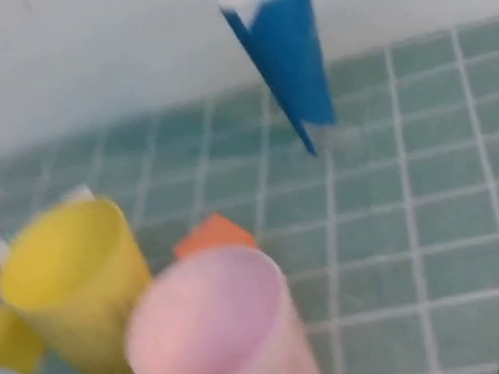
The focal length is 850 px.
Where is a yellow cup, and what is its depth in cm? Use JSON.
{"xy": [73, 272], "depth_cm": 50.1}
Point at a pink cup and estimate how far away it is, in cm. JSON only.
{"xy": [218, 345], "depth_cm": 43.3}
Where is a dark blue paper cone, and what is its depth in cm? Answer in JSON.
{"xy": [264, 3], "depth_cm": 49.8}
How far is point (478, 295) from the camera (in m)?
0.446
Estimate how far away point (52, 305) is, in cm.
43.3
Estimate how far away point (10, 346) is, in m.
0.520
